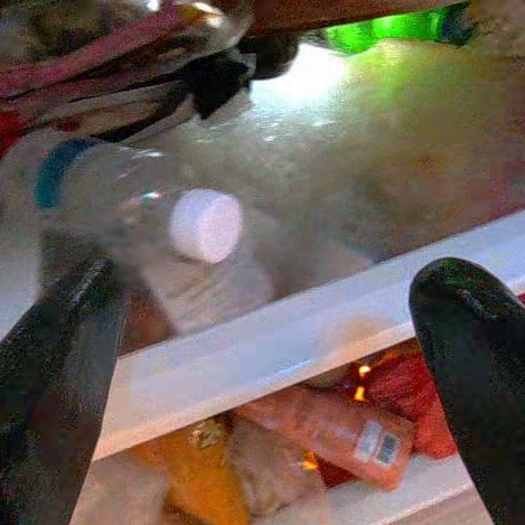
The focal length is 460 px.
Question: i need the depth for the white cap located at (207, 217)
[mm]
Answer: 175 mm.

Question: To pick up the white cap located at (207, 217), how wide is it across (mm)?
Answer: 28 mm

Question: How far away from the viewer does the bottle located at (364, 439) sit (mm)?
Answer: Looks like 313 mm.

